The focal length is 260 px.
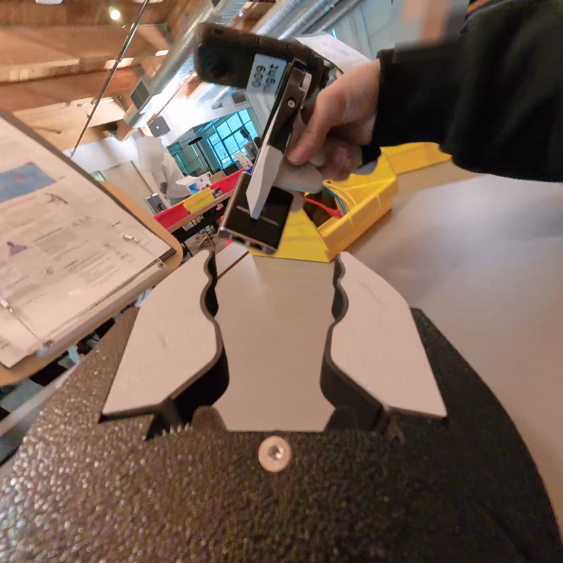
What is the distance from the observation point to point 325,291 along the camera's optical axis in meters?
0.35

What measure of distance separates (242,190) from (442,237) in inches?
10.53

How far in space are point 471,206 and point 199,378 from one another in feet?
1.44

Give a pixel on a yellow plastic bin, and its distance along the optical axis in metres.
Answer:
(359, 213), 0.415 metres

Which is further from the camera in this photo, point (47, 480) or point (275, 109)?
point (275, 109)

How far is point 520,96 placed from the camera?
0.20 metres

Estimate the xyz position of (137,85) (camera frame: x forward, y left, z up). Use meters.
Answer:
(4.558, 2.596, 3.533)

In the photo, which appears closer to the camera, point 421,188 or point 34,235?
point 34,235

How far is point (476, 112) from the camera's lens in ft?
0.70

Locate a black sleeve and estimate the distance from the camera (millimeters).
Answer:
(491, 95), 208 millimeters

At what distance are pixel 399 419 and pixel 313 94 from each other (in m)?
0.29

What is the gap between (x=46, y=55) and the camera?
10.613 feet

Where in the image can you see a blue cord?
(336, 196)

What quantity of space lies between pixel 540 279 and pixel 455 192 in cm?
25.9

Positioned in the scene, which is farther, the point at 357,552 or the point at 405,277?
the point at 405,277

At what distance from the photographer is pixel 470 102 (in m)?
0.21

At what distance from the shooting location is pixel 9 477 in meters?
0.32

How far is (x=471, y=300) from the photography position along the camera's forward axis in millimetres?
237

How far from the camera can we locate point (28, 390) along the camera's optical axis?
95.42 inches

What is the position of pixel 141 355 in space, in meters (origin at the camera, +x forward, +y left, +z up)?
(0.072, 0.039, -0.020)
